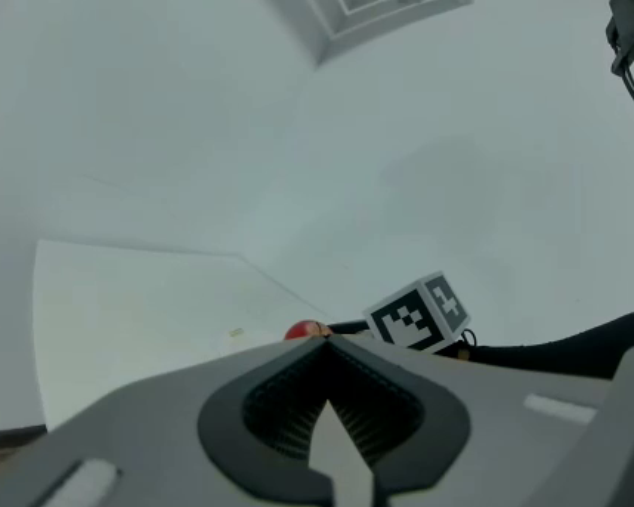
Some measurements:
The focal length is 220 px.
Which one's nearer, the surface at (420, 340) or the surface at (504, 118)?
surface at (420, 340)

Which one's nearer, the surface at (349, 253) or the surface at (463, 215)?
surface at (463, 215)

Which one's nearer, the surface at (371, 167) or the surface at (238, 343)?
surface at (238, 343)

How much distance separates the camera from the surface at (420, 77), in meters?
0.526

